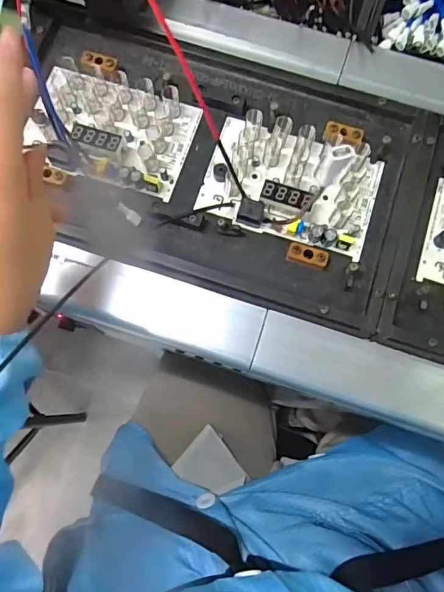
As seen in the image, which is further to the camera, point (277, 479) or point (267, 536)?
point (277, 479)

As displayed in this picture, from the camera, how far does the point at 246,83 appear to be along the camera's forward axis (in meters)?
0.381

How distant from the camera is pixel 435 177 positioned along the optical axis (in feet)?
1.192

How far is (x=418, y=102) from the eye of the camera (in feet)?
1.210

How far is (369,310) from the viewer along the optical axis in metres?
0.330

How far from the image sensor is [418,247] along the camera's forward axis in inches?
13.76

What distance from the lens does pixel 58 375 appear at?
42.27 inches

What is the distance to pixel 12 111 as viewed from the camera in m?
0.220

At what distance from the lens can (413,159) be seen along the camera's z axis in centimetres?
35.8

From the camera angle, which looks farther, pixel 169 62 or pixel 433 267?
pixel 169 62

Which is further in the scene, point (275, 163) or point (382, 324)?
point (275, 163)

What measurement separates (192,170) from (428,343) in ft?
0.744

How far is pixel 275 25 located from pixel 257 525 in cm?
45.5

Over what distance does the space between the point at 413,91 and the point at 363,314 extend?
199mm

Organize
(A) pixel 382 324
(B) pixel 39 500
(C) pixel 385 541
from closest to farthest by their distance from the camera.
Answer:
(A) pixel 382 324, (C) pixel 385 541, (B) pixel 39 500

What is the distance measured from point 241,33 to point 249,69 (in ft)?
0.111

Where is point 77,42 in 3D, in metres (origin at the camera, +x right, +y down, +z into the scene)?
(-0.129, -0.225, 0.393)

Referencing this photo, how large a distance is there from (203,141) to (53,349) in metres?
0.845

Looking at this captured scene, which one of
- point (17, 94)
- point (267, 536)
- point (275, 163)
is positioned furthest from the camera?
point (267, 536)

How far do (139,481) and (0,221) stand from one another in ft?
1.148

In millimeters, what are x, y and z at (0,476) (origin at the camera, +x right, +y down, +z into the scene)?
(-139, 114, 279)

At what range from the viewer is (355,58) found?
382 millimetres

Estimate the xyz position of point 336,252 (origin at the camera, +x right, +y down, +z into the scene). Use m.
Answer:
(0.090, -0.034, 0.348)
